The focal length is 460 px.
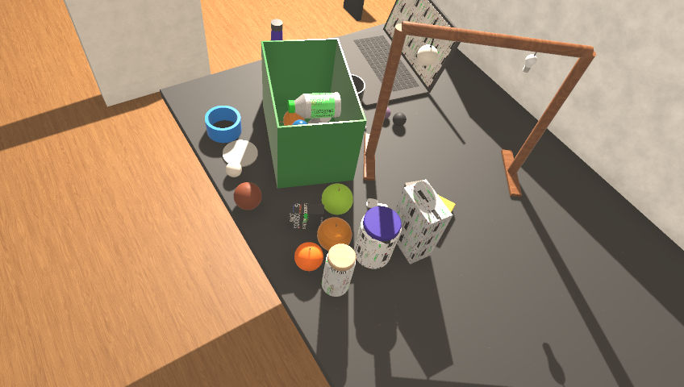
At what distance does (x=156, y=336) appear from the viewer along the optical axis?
1.679m

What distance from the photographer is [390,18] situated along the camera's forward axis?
1.565 metres

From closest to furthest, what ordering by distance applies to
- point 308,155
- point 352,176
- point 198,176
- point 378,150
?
1. point 308,155
2. point 352,176
3. point 378,150
4. point 198,176

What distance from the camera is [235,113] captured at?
4.094 ft

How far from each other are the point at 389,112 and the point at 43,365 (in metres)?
1.436

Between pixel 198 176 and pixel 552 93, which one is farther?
pixel 198 176

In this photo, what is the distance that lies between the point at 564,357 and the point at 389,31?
112.1 centimetres

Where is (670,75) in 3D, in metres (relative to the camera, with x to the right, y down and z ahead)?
(0.761, -0.273, 1.075)

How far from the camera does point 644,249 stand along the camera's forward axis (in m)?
1.196

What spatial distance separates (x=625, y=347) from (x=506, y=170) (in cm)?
51.3

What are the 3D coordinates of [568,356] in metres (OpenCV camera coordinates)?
(0.489, 0.353, 1.004)

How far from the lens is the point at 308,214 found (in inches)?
41.95

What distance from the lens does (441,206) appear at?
38.58 inches

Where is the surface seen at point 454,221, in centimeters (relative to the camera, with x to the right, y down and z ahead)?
(28.6, 7.1, 118.0)

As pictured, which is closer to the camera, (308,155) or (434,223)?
(434,223)

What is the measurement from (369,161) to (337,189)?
7.04 inches

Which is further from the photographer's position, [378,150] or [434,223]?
[378,150]

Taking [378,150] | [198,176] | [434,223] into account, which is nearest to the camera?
[434,223]

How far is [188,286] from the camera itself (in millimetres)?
1803

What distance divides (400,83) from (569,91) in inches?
21.16

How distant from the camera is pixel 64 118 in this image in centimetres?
222.0

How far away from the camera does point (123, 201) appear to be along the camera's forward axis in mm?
1993

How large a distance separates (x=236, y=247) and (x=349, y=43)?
93.8cm
